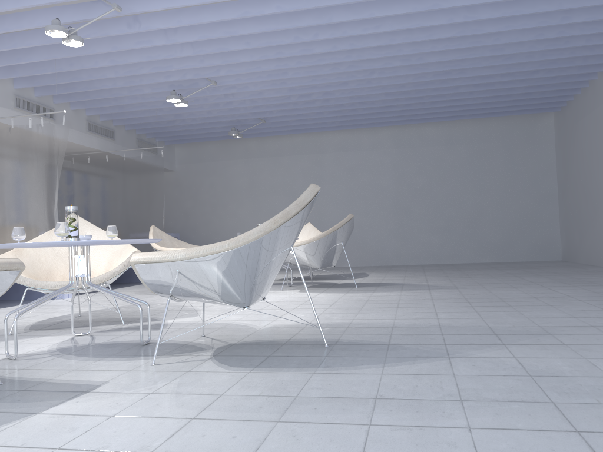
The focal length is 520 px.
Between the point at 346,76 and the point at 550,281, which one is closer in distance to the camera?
the point at 550,281

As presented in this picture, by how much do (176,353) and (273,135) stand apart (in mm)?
7486

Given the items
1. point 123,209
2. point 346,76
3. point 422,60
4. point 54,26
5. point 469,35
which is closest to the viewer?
point 54,26

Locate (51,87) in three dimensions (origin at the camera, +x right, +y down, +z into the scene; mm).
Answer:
(-3114, -1720, 6505)

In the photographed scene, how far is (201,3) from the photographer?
423 centimetres

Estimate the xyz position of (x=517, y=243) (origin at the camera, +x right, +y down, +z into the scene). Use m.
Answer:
(3.73, 0.30, 9.02)

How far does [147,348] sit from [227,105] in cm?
549

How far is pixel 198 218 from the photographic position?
405 inches

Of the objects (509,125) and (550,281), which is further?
(509,125)

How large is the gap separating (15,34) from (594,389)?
5492 mm

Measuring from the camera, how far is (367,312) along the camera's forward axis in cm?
350

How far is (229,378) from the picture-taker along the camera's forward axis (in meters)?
1.91

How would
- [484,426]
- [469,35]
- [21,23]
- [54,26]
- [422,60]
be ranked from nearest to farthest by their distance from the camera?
[484,426] → [54,26] → [21,23] → [469,35] → [422,60]

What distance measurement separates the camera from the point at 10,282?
77.2 inches

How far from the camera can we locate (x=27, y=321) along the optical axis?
376 cm

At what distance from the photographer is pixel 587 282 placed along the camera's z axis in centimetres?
493

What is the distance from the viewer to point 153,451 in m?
1.25

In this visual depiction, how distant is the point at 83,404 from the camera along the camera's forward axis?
166 cm

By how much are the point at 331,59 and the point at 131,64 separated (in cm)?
226

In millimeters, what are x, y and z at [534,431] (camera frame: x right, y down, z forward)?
(570, 504, 1278)

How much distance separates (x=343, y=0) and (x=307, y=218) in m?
2.65

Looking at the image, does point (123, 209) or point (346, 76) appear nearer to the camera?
point (346, 76)

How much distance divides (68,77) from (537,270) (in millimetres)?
6230
